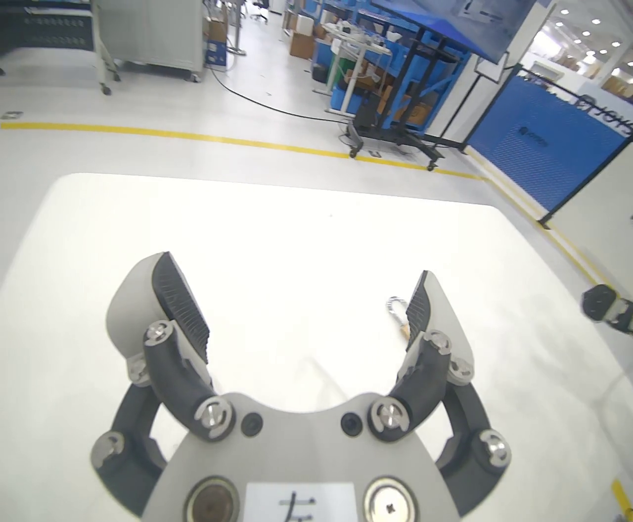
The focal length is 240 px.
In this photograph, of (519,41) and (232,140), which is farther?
(519,41)

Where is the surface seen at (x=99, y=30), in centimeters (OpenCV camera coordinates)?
(-167.6, -185.0, 165.6)

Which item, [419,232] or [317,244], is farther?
[419,232]

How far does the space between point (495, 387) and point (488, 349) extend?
56mm

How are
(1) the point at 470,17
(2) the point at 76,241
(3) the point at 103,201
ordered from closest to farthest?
(2) the point at 76,241 < (3) the point at 103,201 < (1) the point at 470,17

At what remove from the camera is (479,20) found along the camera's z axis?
4.958ft

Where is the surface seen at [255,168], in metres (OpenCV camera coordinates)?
(-0.369, -0.650, 1.660)

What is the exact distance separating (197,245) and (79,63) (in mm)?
3039

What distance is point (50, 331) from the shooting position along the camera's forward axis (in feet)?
0.694

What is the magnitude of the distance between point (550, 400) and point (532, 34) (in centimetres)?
347.6

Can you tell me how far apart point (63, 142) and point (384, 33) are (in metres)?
3.270

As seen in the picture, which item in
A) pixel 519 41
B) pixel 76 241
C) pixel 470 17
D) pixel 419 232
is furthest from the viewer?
pixel 519 41

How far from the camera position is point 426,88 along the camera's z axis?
2457 mm

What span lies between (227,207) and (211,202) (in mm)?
25

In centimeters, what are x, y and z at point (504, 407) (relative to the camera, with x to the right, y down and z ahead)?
(26.4, 19.6, 29.7)

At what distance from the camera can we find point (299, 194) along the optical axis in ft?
1.416

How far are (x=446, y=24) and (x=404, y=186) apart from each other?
1.157 m

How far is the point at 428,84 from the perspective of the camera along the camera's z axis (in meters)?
2.426

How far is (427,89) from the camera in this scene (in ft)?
7.919

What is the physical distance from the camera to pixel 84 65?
1868 millimetres

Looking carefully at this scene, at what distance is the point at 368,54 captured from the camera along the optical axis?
9.058ft

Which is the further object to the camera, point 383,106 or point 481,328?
point 383,106

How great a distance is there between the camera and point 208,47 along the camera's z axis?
257.5cm
